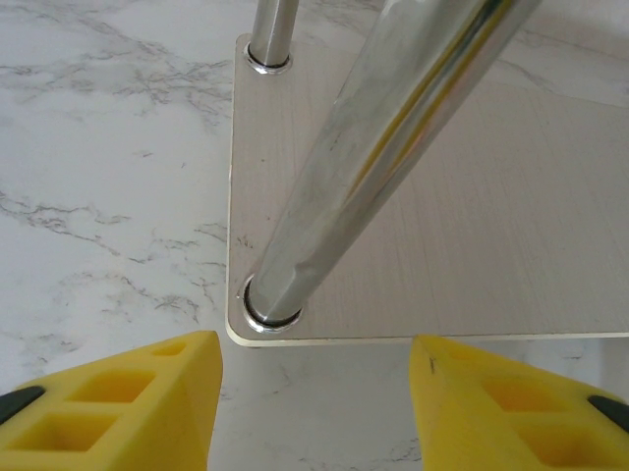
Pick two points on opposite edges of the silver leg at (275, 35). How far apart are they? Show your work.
True size ≈ 2.3 cm
Endpoints: (253, 32), (290, 38)
Size in pixels = √((290 − 253)² + (38 − 32)²) = 37 px
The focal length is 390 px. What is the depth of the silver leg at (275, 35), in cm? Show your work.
Distance = focal length × true size ÷ size in pixels = 390 × 2.3 ÷ 37 = 24.2 cm
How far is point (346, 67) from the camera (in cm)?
26.4
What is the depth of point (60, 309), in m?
0.210
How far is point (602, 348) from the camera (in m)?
0.301
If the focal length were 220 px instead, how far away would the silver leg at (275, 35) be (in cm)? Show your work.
Distance = focal length × true size ÷ size in pixels = 220 × 2.3 ÷ 37 = 13.7 cm
